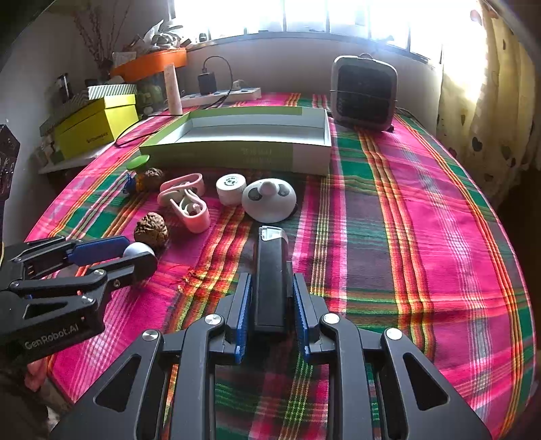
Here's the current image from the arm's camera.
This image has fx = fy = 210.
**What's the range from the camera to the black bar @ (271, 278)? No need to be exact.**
About 11cm.

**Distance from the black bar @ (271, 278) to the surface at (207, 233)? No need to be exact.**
About 8cm.

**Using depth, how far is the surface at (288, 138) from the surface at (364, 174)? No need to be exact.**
About 12cm.

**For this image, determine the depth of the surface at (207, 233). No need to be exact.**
About 16cm.

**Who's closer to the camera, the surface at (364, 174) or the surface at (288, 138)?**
The surface at (364, 174).

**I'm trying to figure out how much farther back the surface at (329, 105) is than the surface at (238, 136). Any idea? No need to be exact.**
About 14cm.

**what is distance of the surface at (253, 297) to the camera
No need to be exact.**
About 10cm.

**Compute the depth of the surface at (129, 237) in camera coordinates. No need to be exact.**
About 16cm.

